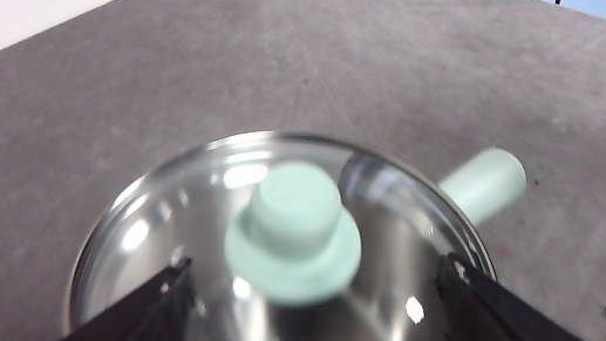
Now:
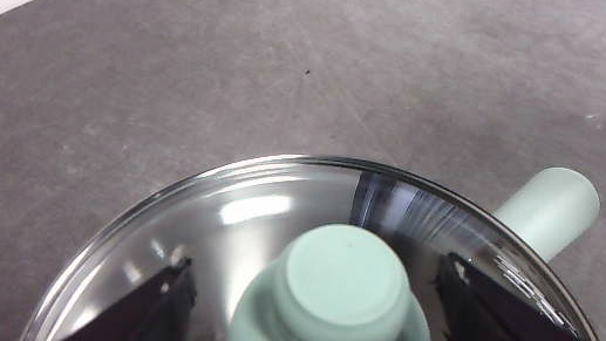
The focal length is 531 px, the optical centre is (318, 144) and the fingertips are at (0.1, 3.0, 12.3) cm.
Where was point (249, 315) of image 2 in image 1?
[238, 228]
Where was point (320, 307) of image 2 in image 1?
[280, 208]
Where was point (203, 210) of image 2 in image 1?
[203, 177]
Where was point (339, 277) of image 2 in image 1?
[293, 192]
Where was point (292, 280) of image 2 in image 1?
[263, 194]
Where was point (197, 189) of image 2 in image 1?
[199, 158]
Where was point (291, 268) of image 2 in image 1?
[262, 187]
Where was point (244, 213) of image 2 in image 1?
[240, 177]
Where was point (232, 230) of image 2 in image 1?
[231, 188]
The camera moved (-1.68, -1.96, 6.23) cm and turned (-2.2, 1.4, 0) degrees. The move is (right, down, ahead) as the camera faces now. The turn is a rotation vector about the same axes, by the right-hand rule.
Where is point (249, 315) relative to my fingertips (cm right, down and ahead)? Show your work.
Same point in image 1: (238, 228)
Lens distortion: small
Corrected for the turn = (238, 228) rotated by (2.2, -1.4, 0) degrees = (225, 208)
Shift in y = 208 - 315 = -107 px
Pixels from centre = 208 - 144 = 64 px
Depth = (focal length * move down - pixels from centre * move ahead) / shift = (531 * (-1.96) - 64 * 6.23) / (-107) = (-1040.76 - 398.72) / (-107) = -1439.48 / (-107) = 13.5 cm
Right of the camera = (x - centre x) * depth / focal length = (249 - 318) * 13.5 / 531 = -1.8 cm
Down from the camera = (y - centre y) * depth / focal length = (315 - 144) * 13.5 / 531 = 4.3 cm
Offset = (right, down, depth) - fingertips = (-1.8, 4.3, 13.5) - (0.1, 3.0, 12.3) = (-1.9, 1.3, 1.2) cm
Between the fingers? maybe
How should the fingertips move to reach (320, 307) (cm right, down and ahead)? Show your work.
Same point in image 1: (280, 208)
Lens distortion: small
Corrected for the turn = (280, 208) rotated by (2.2, -1.4, 0) degrees = (267, 188)
Shift in y = 188 - 307 = -119 px
Pixels from centre = 188 - 144 = 44 px
Depth = (focal length * move down - pixels from centre * move ahead) / shift = (531 * (-1.96) - 44 * 6.23) / (-119) = (-1040.76 - 274.12) / (-119) = -1314.88 / (-119) = 11.0 cm
Right of the camera = (x - centre x) * depth / focal length = (320 - 318) * 11.0 / 531 = 0.0 cm
Down from the camera = (y - centre y) * depth / focal length = (307 - 144) * 11.0 / 531 = 3.4 cm
Offset = (right, down, depth) - fingertips = (0.0, 3.4, 11.0) - (0.1, 3.0, 12.3) = (-0.1, 0.4, -1.3) cm
Between the fingers? yes
